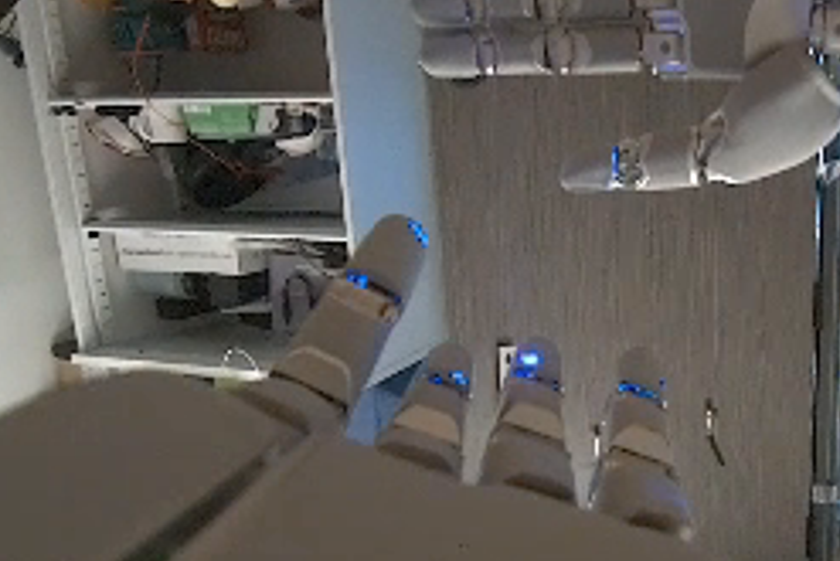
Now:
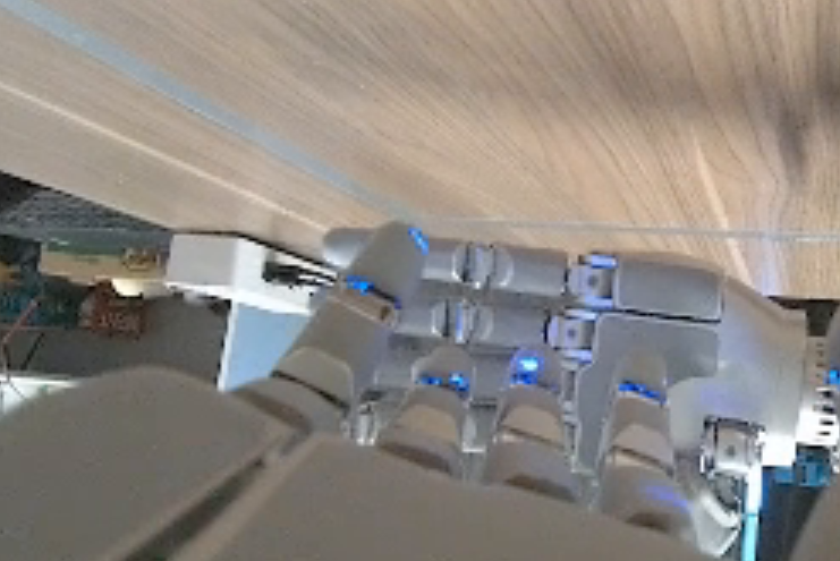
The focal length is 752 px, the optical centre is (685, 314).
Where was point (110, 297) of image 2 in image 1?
[208, 12]
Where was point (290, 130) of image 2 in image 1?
out of view
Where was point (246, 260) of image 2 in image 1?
out of view
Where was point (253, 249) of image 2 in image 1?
out of view
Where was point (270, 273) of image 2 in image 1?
out of view
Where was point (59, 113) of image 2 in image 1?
out of view
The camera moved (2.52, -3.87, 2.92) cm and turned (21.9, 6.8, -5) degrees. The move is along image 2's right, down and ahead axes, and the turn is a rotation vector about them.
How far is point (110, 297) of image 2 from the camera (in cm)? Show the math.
In image 1: (208, 12)
Lens distortion: small, but non-square pixels can throw off triangulation
Depth by eye ≈ 176.6 cm
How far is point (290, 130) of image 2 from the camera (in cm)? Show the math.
In image 1: out of view, so can't triangulate
Depth by eye ≈ 40.4 cm
